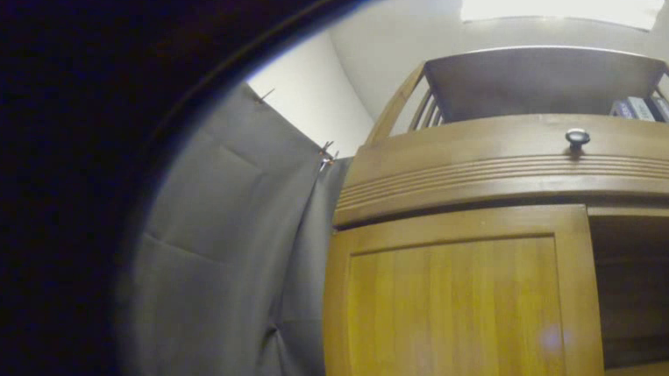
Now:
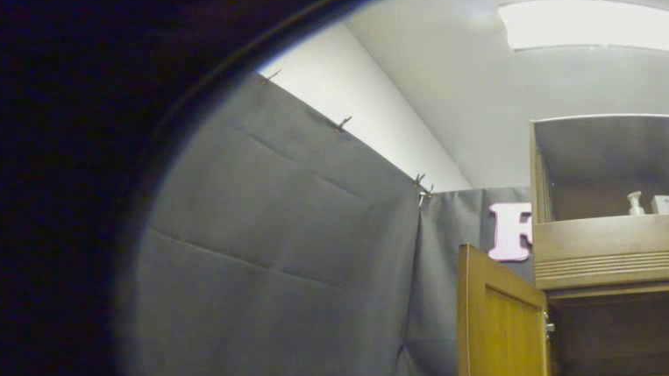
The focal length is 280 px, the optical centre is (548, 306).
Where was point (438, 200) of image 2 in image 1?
[338, 166]
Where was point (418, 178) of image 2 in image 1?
[326, 145]
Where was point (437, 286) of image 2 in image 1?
[306, 257]
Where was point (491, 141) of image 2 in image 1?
hidden
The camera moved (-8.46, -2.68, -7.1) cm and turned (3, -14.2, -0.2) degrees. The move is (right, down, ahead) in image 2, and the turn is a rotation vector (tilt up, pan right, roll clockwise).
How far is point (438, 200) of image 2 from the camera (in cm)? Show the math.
Match in image 1: (338, 166)
Lens distortion: too large to triangulate
Estimated depth ~ 52.9 cm
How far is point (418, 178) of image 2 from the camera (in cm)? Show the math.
Match in image 1: (326, 145)
Lens distortion: too large to triangulate
Estimated depth ~ 57.0 cm
